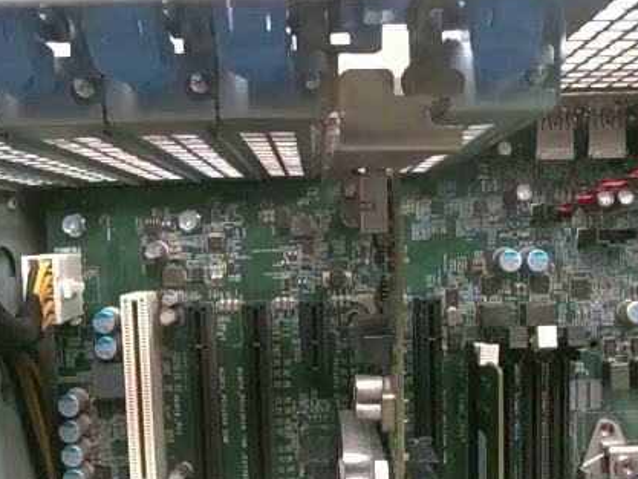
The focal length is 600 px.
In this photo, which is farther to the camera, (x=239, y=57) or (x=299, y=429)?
(x=299, y=429)

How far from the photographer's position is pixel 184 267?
0.219m

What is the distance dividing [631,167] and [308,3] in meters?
0.158

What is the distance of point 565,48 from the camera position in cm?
14.2

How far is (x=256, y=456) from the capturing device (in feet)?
0.709

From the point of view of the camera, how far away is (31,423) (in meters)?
0.205

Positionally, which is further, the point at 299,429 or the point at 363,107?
the point at 299,429

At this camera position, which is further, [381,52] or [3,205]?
[3,205]

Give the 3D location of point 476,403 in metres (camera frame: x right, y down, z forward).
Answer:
(0.056, 0.058, 0.209)

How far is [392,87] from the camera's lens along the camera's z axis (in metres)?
0.111

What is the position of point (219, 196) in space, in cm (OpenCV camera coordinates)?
(-3.6, -1.5, 21.9)

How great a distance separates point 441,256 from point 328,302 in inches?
1.75

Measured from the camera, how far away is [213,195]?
0.219m

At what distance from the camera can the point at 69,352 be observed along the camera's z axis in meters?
0.219

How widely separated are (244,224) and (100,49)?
126mm

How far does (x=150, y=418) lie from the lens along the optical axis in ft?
0.675

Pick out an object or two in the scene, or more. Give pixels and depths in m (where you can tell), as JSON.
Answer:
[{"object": "gpu", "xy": [369, 371]}, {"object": "motherboard", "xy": [579, 291], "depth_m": 0.218}]

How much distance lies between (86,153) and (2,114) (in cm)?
3.4
